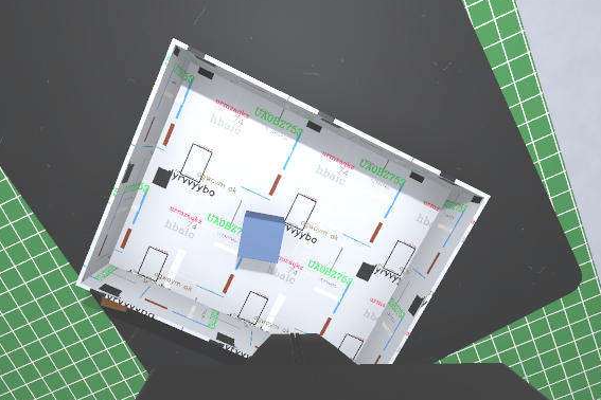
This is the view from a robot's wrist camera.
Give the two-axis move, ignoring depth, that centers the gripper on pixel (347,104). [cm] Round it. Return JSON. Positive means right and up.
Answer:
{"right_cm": 7, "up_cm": 12}
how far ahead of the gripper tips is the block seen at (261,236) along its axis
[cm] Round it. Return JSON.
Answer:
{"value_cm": 22}
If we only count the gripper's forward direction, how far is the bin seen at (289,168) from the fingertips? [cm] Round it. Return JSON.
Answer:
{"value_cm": 25}
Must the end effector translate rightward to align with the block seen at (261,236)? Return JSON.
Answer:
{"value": false}
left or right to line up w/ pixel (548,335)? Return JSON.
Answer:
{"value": "right"}
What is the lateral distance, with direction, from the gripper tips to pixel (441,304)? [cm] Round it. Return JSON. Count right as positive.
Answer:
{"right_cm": 17}
